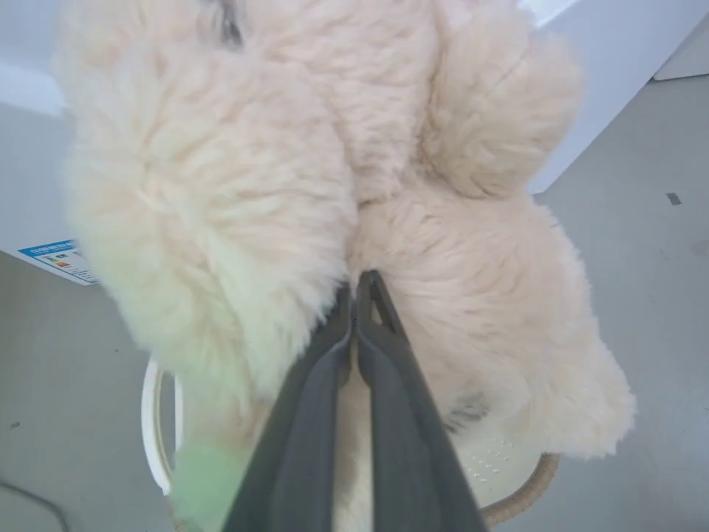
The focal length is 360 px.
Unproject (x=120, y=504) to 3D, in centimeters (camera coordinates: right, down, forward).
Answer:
(-25.4, 25.8, 38.7)

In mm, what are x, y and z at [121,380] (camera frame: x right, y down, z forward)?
(-280, 138, 433)

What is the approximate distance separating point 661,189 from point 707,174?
0.312 feet

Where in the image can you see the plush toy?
[307,185]

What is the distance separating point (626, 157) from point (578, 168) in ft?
0.292

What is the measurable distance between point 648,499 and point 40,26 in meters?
0.656

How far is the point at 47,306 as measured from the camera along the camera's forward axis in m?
0.461

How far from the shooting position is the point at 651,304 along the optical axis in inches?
17.98

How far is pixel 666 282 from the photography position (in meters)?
0.467

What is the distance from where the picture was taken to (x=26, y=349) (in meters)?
0.442

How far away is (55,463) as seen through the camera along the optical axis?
399 millimetres

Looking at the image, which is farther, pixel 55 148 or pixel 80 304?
pixel 80 304

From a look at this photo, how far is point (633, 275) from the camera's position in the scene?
47.1cm

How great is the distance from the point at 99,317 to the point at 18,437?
15.7 centimetres

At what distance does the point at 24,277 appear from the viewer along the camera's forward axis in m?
0.474

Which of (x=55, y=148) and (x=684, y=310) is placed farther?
(x=684, y=310)

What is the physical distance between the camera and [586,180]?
0.526 metres

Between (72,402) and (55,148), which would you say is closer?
(55,148)
